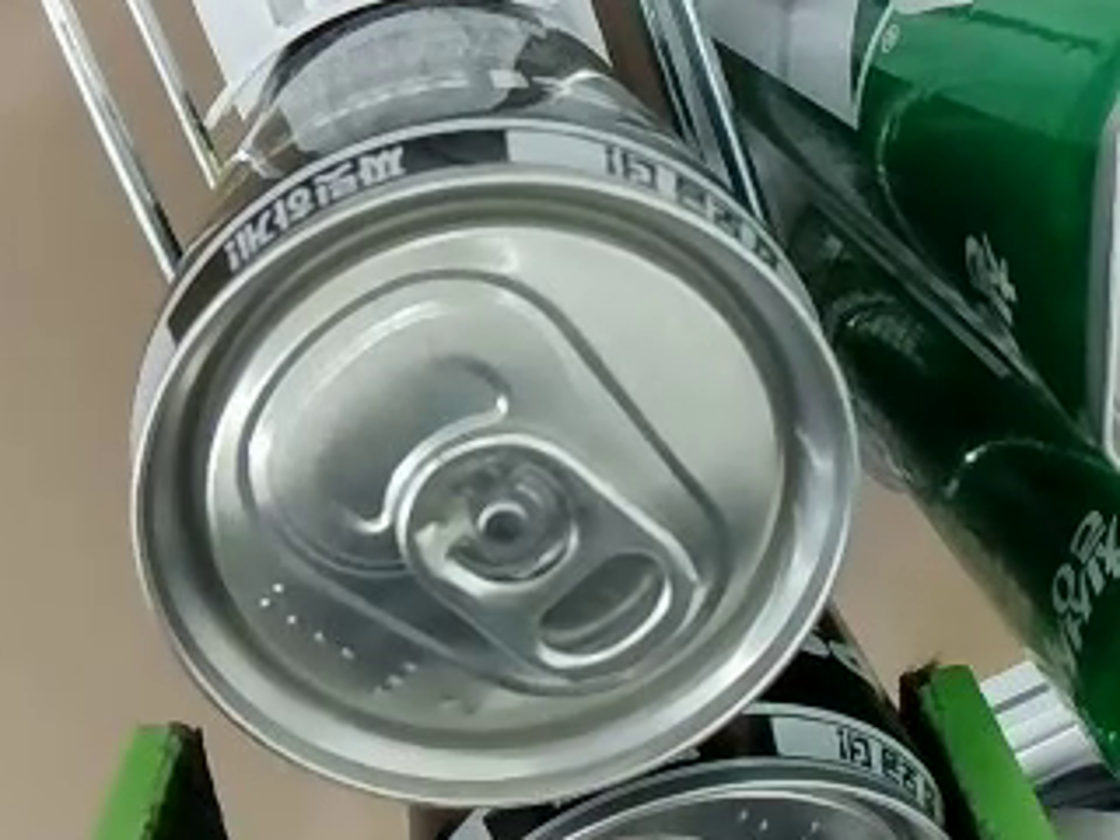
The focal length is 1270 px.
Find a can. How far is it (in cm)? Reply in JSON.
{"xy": [498, 467], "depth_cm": 9.0}
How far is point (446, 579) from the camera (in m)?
0.092
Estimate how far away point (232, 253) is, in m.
0.084
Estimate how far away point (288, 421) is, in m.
0.088
